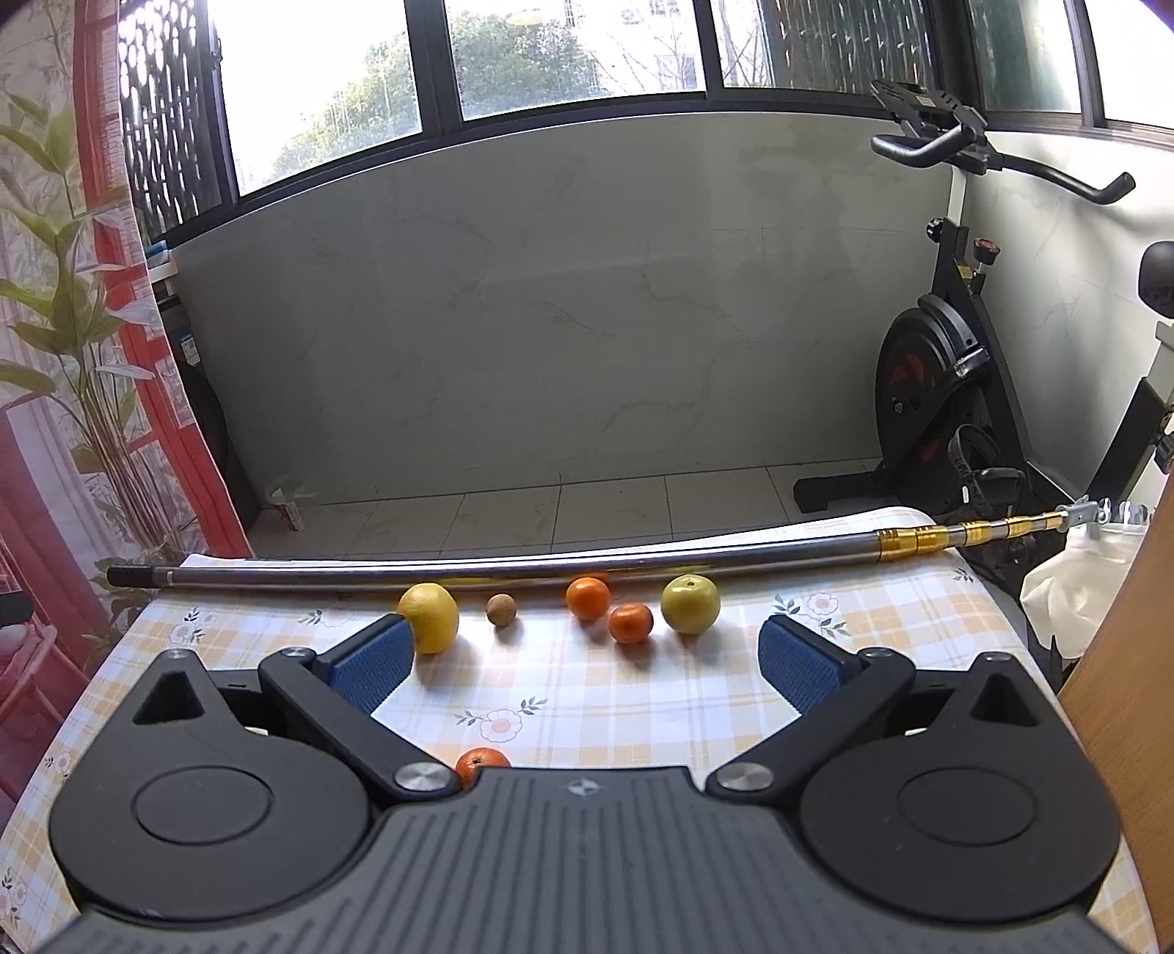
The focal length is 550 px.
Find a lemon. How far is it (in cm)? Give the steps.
Position in the image: (430, 610)
Endpoints: (416, 585), (446, 648)
Size in pixels = √((446 - 416)² + (648 - 585)²) = 70 px
Physical size ≈ 5.8 cm
Distance from the camera = focal length · physical size / size in pixels = 550 · 5.8 / 70 = 45.6 cm
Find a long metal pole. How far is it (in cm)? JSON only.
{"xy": [902, 541], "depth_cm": 44.3}
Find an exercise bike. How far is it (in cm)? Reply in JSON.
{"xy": [923, 395], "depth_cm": 101.4}
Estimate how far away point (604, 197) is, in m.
1.19
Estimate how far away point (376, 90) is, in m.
1.18
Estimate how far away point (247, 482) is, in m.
1.63
